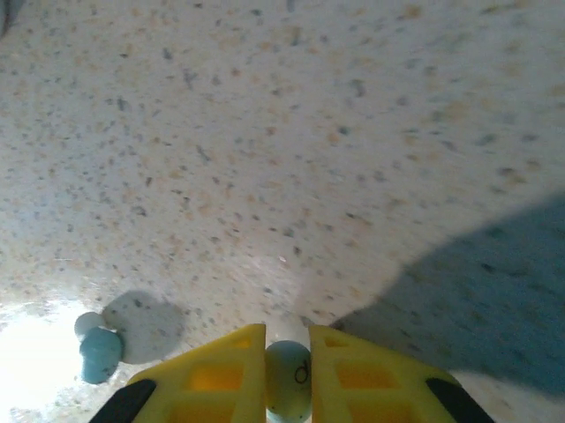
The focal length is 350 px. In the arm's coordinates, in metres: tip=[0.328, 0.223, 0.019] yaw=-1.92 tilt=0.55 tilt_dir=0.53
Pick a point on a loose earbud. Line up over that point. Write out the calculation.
Loose earbud: pixel (99, 351)
Spot straight below the gripper: (288, 343)
Gap right in the picture: about -0.081 m
Gap up in the picture: about -0.021 m
Picture right, in the arm's axes = (cos(yaw), sin(yaw)) = (cos(-1.92), sin(-1.92)) = (-0.342, -0.940)
Picture up, in the arm's axes = (-sin(yaw), cos(yaw)) = (0.940, -0.342)
Move = gap right * picture right + gap up * picture up = -0.081 * (-0.342, -0.940) + (-0.021) * (0.940, -0.342) = (0.008, 0.083) m
Goal = tip + move = (0.328, 0.223) + (0.008, 0.083) = (0.336, 0.306) m
Distance to move = sqrt(0.008^2 + 0.083^2) = 0.083 m
Lined up already (within 0.02 m)? 0.083 >= 0.02, so no
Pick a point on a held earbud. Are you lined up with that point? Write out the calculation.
Held earbud: pixel (288, 383)
Spot straight below the gripper: (288, 343)
Gap right in the picture: about 0.003 m
Gap up in the picture: about -0.006 m
Picture right, in the arm's axes = (cos(yaw), sin(yaw)) = (cos(-1.92), sin(-1.92)) = (-0.342, -0.940)
Picture up, in the arm's axes = (-sin(yaw), cos(yaw)) = (0.940, -0.342)
Move = gap right * picture right + gap up * picture up = 0.003 * (-0.342, -0.940) + (-0.006) * (0.940, -0.342) = (-0.007, -0.001) m
Goal = tip + move = (0.328, 0.223) + (-0.007, -0.001) = (0.321, 0.222) m
Distance to move = sqrt((-0.007)^2 + (-0.001)^2) = 0.007 m
Lined up (within 0.02 m)? 0.007 < 0.02, so yes
